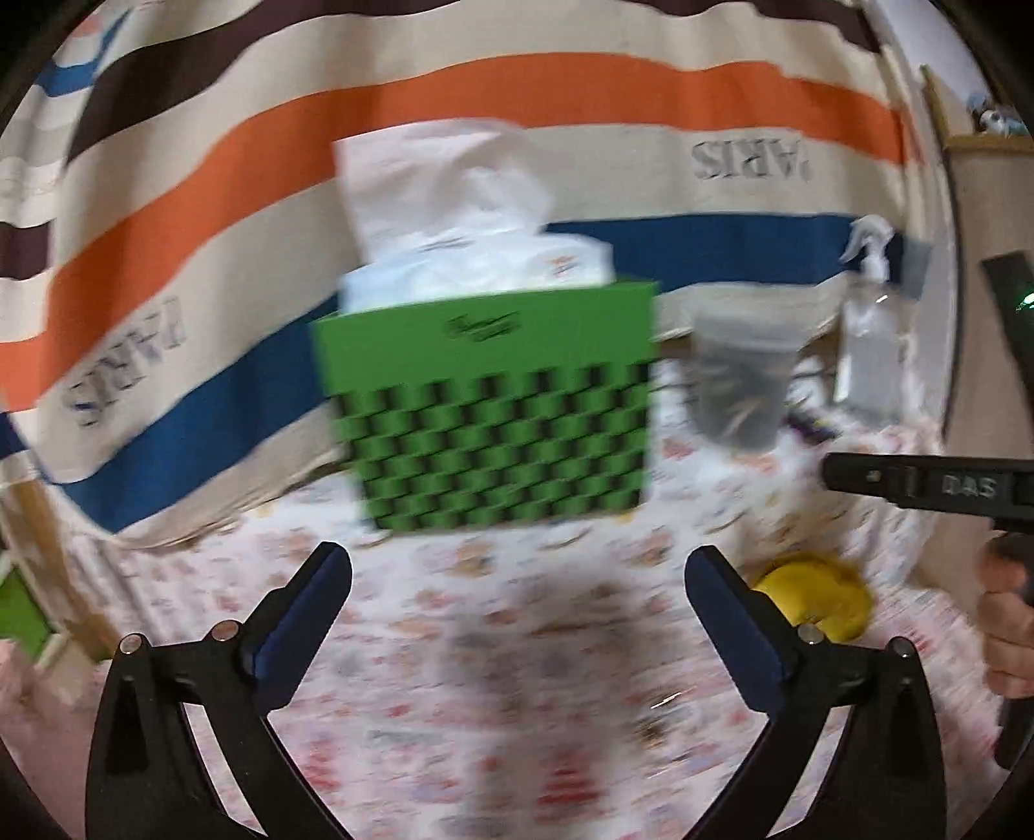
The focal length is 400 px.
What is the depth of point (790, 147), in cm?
19.7
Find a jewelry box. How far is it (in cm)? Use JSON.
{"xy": [814, 597], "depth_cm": 25.5}
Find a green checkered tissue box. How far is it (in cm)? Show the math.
Position in the image: (490, 406)
Edges: (336, 427), (651, 393)
Size in pixels = √((651 − 336)² + (427 − 393)²) = 317 px
Physical size ≈ 16.9 cm
Distance from the camera = focal length × physical size ÷ size in pixels = 400 × 16.9 ÷ 317 = 21.3 cm
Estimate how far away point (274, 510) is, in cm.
25.8
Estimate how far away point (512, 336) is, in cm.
18.4
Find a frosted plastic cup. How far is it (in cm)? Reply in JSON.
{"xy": [740, 387], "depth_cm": 25.5}
